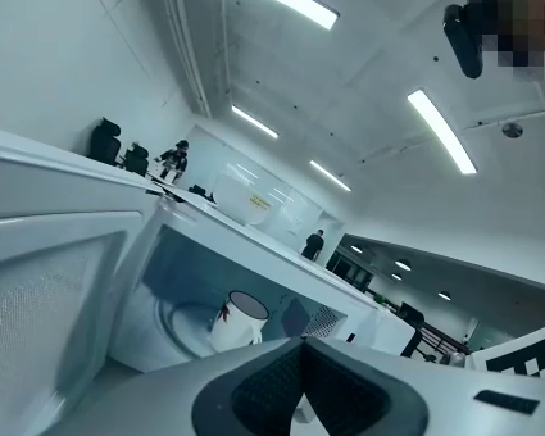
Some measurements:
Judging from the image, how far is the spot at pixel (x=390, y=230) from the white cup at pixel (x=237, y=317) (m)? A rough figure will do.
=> 4.4
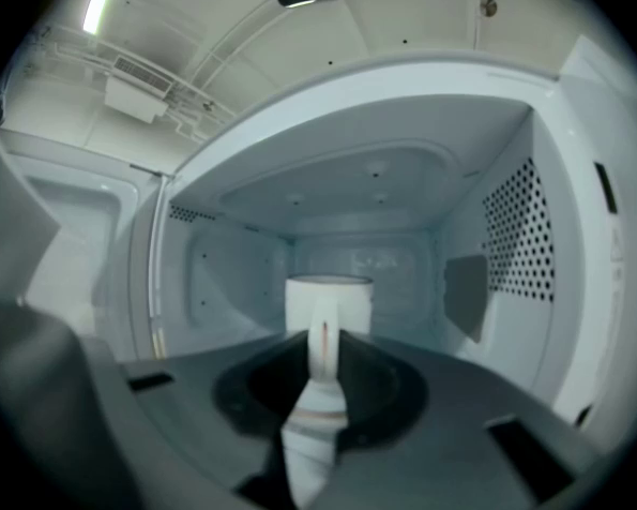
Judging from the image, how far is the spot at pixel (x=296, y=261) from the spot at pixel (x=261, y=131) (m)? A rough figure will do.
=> 0.3
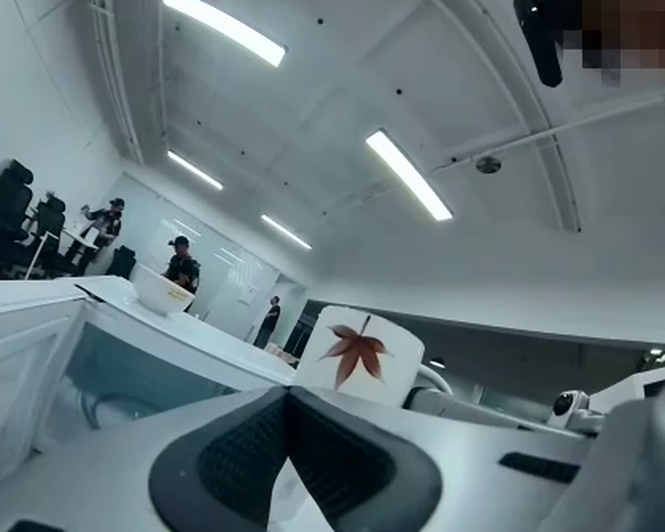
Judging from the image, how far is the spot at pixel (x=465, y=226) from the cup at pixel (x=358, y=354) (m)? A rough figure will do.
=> 4.1
